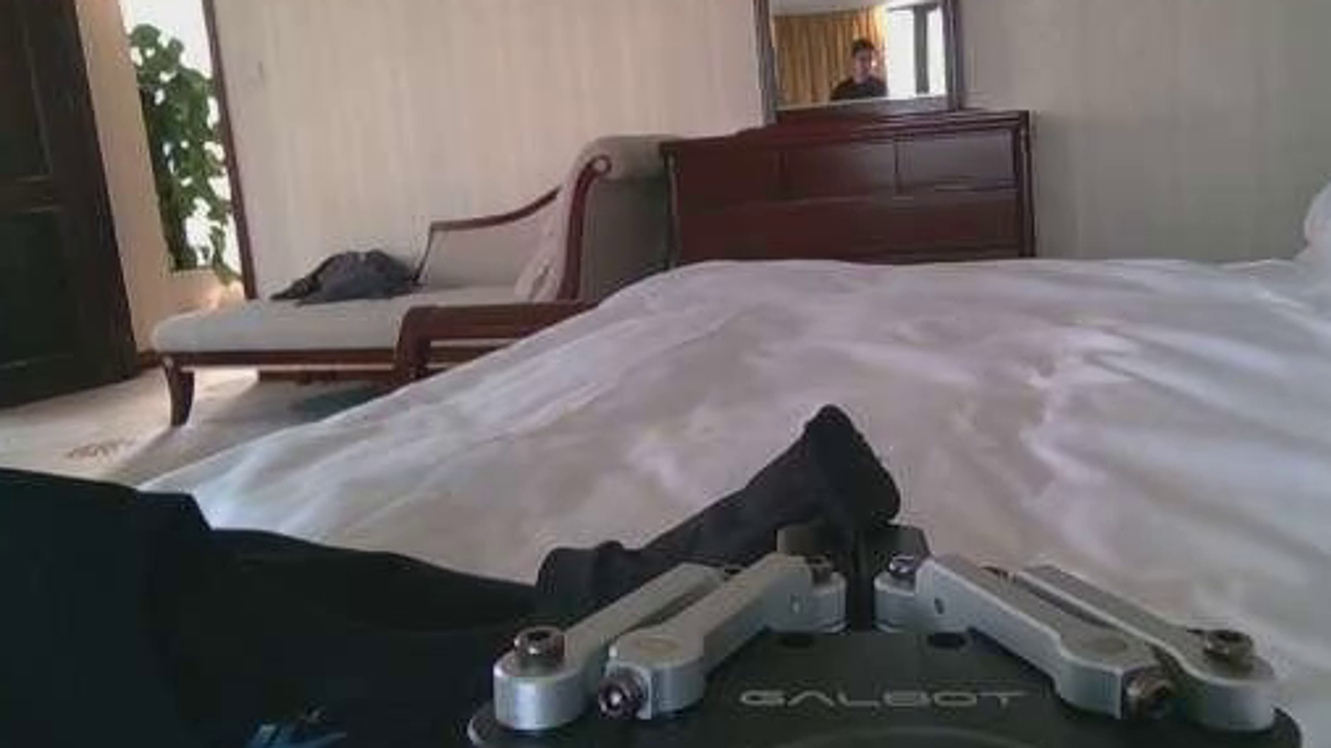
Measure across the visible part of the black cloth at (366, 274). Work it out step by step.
Physical size ≈ 44.1 cm
Opposite edges: (293, 281), (414, 271)
Size in the image = √((414 - 293)² + (281 - 271)²) = 121 px
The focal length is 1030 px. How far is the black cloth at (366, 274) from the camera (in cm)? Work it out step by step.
Distance = focal length × physical size / size in the image = 1030 × 44.1 / 121 = 375.4 cm
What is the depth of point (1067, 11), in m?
3.387
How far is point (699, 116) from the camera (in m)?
3.763
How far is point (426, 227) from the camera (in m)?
4.129
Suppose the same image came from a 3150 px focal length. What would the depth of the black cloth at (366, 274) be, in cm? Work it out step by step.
Distance = focal length × physical size / size in the image = 3150 × 44.1 / 121 = 1148.1 cm
